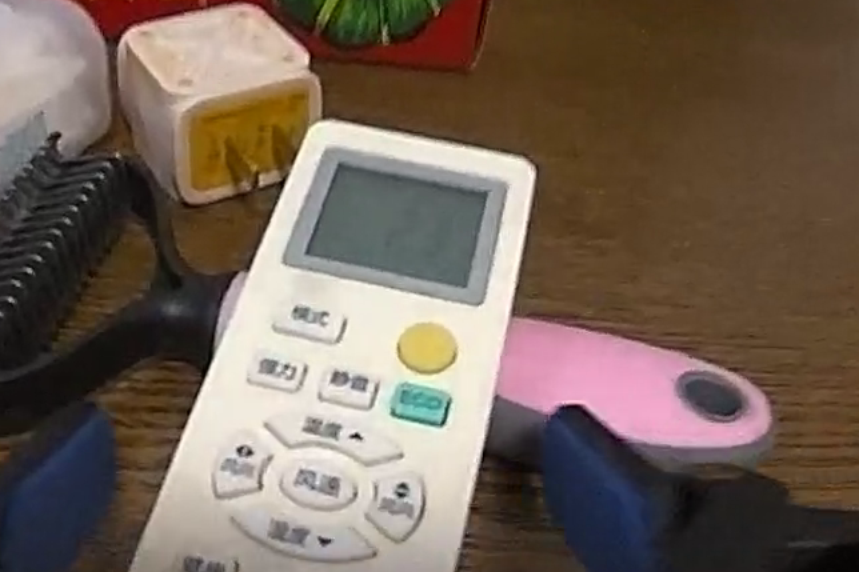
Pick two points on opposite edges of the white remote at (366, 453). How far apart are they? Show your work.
Physical size ≈ 4.7 cm
Edges: (192, 411), (474, 479)
Apparent size = sqrt((474 - 192)^2 + (479 - 411)^2) = 290 px
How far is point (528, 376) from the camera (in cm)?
18.0
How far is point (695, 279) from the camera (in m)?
0.238
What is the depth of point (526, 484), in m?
0.185
